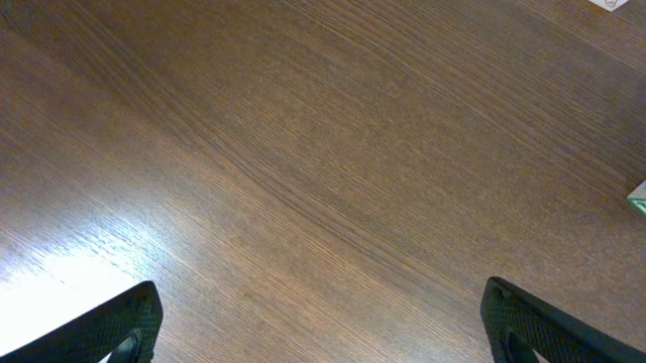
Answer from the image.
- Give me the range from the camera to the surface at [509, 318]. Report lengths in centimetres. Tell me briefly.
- The camera is separated from the surface at [509, 318] by 8.2 cm.
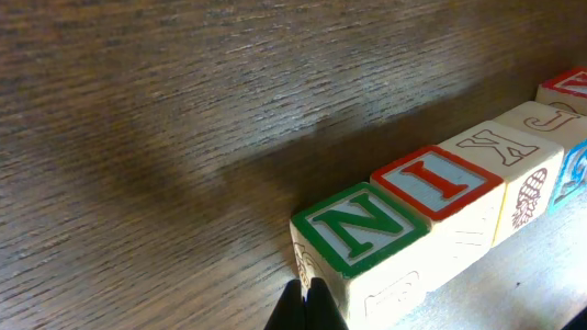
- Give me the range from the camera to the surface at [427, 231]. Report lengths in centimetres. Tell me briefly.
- The camera is separated from the surface at [427, 231] by 9.3 cm.
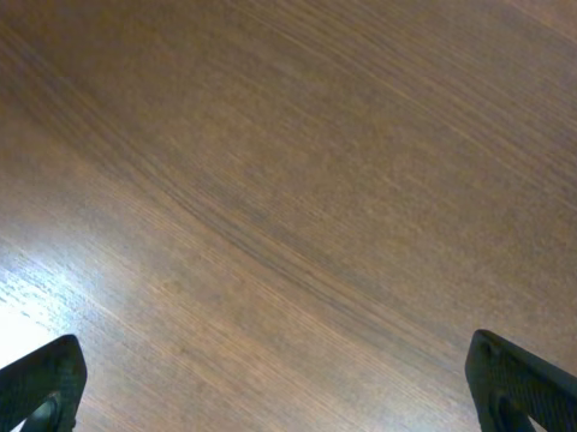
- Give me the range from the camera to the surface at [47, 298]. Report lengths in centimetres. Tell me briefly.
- The camera is separated from the surface at [47, 298] by 32.8 cm.
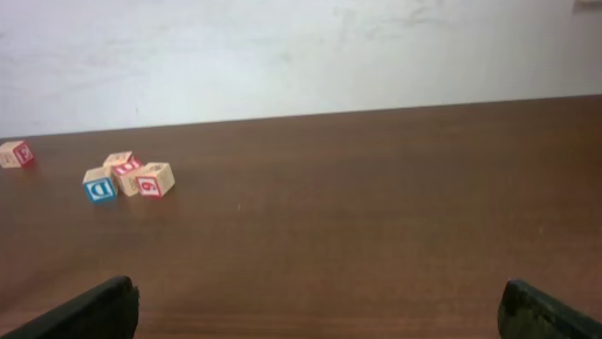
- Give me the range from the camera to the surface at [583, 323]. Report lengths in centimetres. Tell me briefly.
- The camera is separated from the surface at [583, 323] by 6.8 cm.
